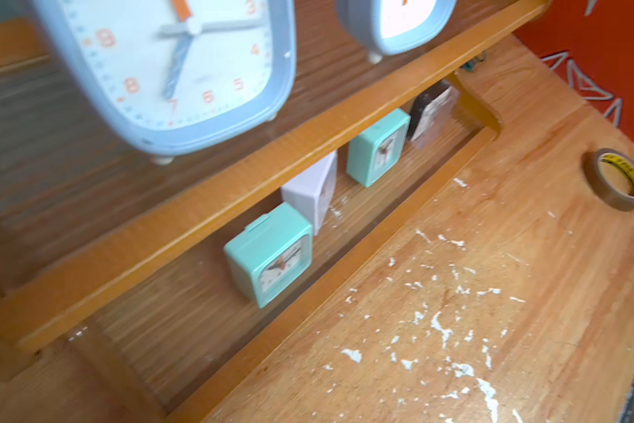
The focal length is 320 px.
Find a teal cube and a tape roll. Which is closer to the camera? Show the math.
Teal cube: pixel (374, 150), depth: about 31.0 cm
Tape roll: pixel (625, 202), depth: about 46.9 cm
Depths: 31.0 < 46.9
Closer to the camera: teal cube
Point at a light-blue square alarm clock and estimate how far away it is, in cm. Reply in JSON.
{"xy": [175, 53], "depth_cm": 13.3}
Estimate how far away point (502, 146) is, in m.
0.474
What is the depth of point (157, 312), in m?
0.266
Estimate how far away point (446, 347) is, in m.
0.321
